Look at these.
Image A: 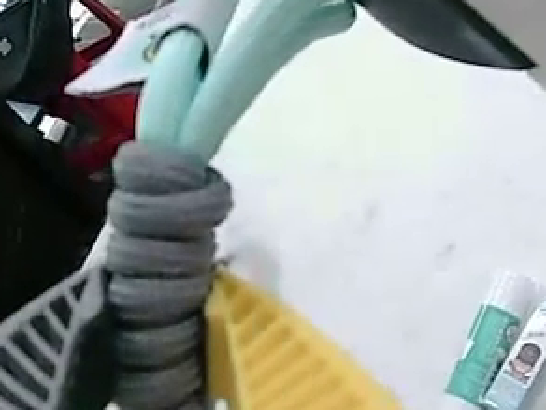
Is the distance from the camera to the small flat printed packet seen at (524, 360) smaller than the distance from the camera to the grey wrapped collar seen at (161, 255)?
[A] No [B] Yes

A

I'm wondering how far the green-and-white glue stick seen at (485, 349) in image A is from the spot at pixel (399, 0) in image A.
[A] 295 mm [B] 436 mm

A

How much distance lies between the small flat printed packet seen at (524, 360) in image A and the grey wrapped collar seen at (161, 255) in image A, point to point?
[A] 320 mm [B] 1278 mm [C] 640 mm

A

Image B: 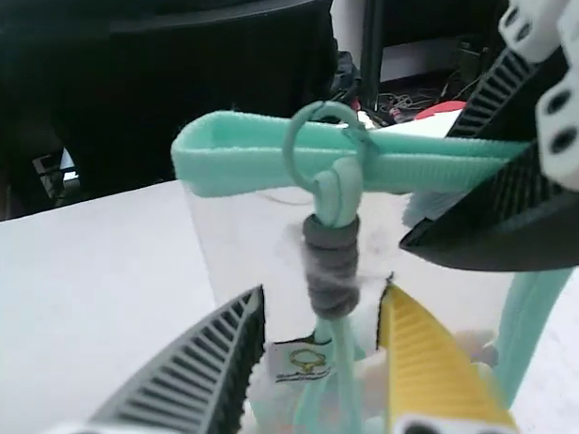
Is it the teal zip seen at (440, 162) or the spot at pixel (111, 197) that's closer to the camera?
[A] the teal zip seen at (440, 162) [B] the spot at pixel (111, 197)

A

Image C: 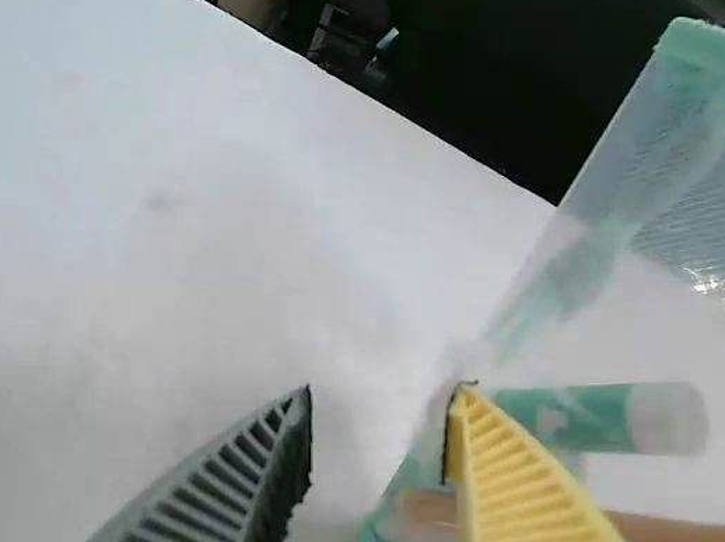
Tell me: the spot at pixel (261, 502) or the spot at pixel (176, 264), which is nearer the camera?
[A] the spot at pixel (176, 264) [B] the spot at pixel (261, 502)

B

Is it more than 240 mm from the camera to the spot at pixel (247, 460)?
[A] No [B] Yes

A

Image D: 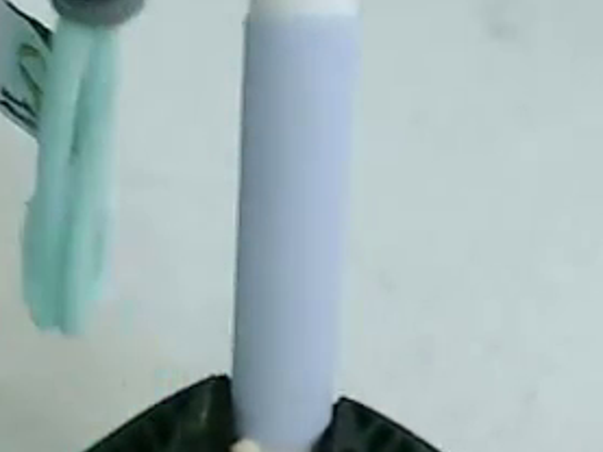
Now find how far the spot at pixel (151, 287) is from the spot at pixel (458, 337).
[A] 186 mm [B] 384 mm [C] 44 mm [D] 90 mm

D

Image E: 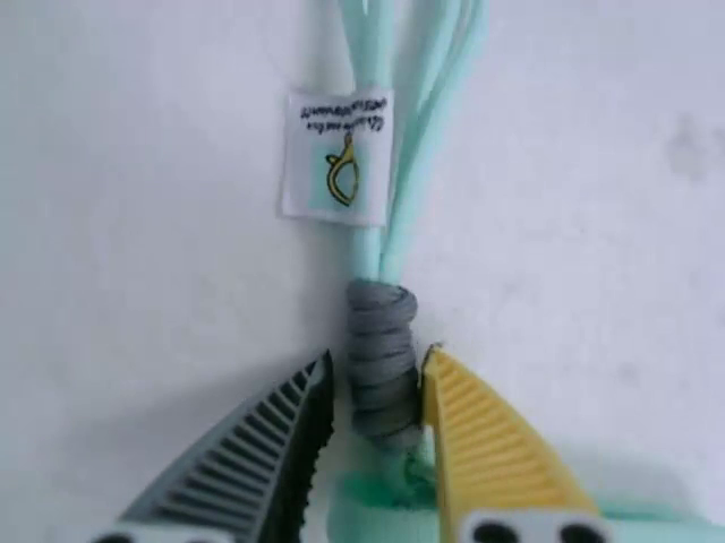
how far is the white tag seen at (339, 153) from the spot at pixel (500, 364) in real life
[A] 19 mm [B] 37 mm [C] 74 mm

C

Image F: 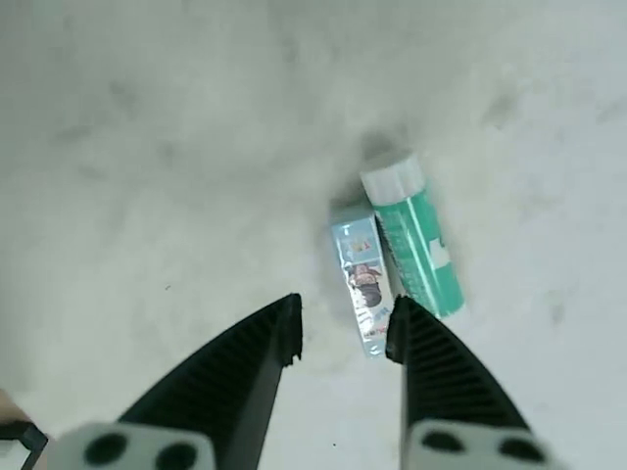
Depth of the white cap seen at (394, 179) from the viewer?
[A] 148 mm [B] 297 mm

A

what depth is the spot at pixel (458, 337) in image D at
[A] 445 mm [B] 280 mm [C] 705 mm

B

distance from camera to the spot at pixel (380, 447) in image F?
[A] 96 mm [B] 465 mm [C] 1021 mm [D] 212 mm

D

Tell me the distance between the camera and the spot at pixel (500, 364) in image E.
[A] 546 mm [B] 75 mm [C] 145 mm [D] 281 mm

C

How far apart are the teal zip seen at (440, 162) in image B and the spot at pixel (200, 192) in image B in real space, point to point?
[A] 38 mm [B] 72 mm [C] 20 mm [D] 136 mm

B

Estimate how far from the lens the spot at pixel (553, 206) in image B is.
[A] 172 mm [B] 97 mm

B

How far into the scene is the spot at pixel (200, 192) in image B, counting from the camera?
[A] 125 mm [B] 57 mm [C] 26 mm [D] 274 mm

A

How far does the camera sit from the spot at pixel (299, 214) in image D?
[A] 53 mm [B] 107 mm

B

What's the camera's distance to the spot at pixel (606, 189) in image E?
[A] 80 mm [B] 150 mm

B

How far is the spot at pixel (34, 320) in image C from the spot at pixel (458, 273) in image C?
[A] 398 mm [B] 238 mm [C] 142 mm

B

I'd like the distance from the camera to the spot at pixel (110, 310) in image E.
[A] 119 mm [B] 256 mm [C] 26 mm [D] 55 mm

A

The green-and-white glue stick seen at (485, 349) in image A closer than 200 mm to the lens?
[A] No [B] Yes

A

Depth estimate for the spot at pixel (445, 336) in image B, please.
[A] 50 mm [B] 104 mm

B

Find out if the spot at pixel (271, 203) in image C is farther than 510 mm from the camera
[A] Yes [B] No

B

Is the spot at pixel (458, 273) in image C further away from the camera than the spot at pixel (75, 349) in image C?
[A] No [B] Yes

B

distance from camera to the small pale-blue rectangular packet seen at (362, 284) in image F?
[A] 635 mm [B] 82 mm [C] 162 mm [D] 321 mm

C

